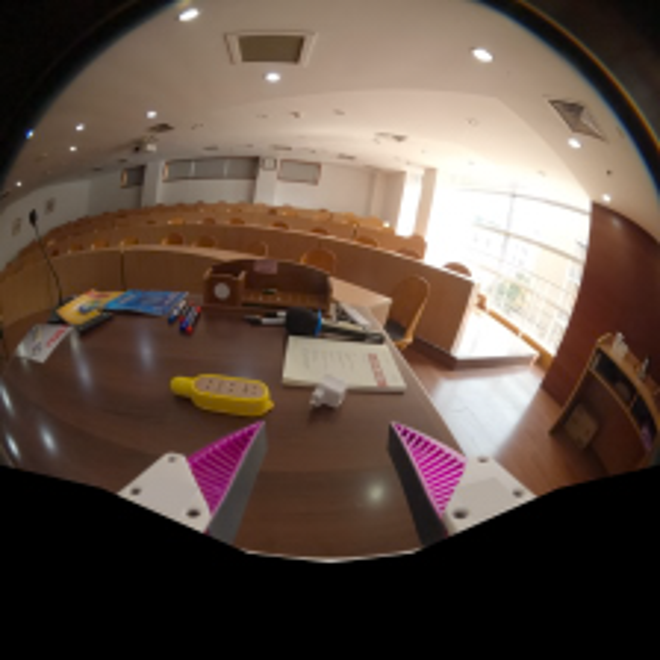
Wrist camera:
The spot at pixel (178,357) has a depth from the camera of fifty centimetres.
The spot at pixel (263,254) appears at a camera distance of two hundred sixty-six centimetres.
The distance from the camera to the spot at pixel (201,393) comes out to thirty-eight centimetres.
